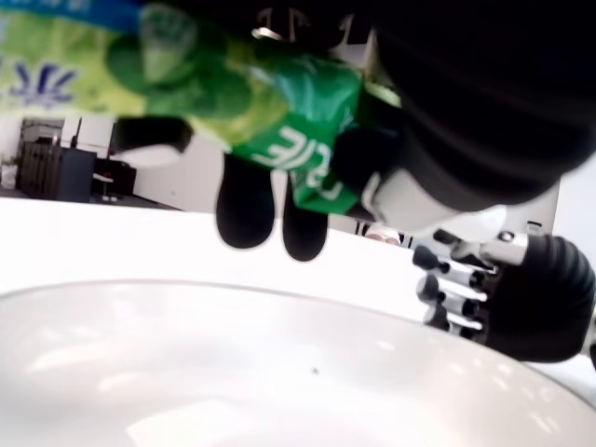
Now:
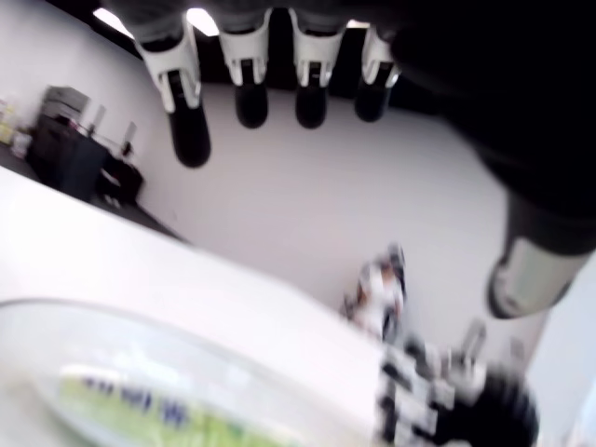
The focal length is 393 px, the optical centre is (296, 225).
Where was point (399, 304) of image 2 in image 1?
hidden
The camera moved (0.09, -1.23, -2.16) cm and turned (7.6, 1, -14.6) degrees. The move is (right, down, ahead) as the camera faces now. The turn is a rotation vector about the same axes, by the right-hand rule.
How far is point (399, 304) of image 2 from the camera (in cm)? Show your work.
In image 1: hidden, so can't triangulate
Estimated depth ≈ 393.3 cm
